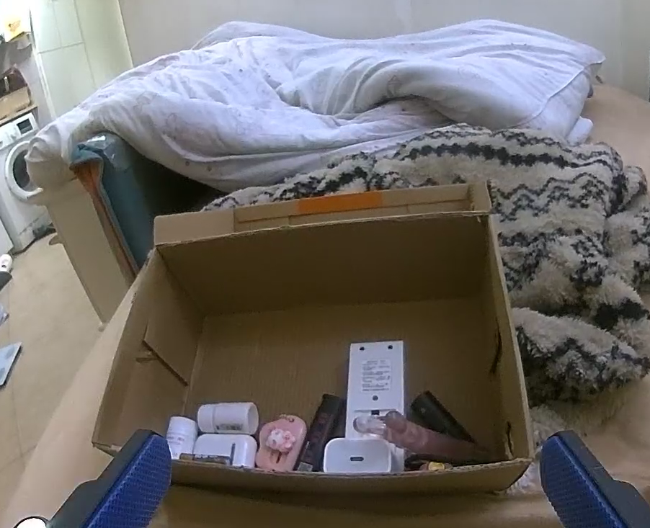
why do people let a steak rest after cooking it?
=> resting helps the meat hold on to its juices when you cut it.
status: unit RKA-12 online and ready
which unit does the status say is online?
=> the unit online is RKA-12.
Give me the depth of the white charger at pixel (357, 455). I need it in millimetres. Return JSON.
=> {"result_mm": 250}
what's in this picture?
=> an open cardboard box holding a bunch of small items sits on a bed, with rumpled bedding behind it and a gripper's blue pads at the bottom corners.
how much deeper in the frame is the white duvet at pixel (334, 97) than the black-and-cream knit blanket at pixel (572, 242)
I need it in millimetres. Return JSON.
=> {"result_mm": 456}
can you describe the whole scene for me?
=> it's a lived-in room with a bed that has a crumpled white duvet and a fuzzy cream and black blanket on it. a cardboard box sits in front with small white, pink and dark items gathered along its near side. off to the left there's a tiled floor and a white front-loading washing machine.
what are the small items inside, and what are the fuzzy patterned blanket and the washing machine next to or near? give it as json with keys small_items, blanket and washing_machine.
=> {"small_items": "in the cardboard box", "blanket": "on the bed, behind and to the right of the cardboard box", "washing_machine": "in the background on the left, past the end of the bed"}
